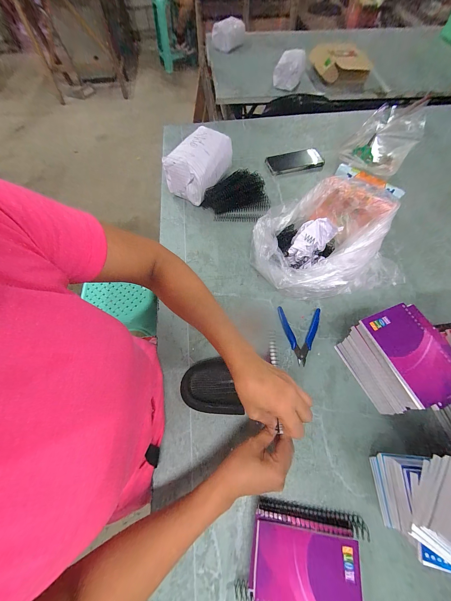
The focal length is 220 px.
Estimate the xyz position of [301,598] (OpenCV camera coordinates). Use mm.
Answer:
(93, 362, 265)

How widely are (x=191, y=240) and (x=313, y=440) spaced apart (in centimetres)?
49.4

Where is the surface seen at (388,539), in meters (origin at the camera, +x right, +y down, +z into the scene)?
(0.234, 0.342, 0.312)

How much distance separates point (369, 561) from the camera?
302mm

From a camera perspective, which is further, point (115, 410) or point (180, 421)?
point (180, 421)

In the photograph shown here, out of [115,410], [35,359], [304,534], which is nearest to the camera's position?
[35,359]

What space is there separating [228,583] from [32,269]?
459 millimetres

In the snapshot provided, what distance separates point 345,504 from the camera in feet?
1.082

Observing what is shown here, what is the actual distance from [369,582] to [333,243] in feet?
1.860

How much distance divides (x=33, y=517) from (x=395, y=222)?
0.809 m

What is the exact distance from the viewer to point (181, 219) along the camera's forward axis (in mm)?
587

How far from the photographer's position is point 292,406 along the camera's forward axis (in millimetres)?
261

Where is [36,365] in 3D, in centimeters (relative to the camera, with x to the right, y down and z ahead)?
(-14.2, 4.9, 16.5)

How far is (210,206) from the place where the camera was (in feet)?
2.005

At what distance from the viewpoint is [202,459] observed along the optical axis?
1.168 feet

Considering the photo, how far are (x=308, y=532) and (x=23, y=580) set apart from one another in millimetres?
312

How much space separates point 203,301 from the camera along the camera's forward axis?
0.313 m

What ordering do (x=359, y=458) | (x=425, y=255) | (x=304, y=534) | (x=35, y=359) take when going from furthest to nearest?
1. (x=425, y=255)
2. (x=359, y=458)
3. (x=304, y=534)
4. (x=35, y=359)

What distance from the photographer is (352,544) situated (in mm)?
286

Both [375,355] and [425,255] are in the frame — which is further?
[425,255]

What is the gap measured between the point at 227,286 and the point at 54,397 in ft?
1.222

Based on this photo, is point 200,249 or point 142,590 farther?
point 200,249

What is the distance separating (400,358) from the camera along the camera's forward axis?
30.5 centimetres
